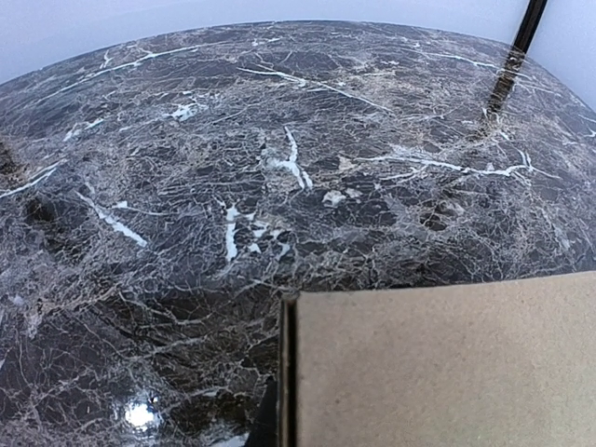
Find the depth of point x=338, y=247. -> The depth is 0.186 m.
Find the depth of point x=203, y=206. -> The depth is 0.200 m.
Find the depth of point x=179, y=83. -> The depth is 0.297 m.
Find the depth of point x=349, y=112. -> The depth is 0.272 m.
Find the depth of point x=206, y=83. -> The depth is 0.296 m.
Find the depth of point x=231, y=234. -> The depth is 0.188 m.
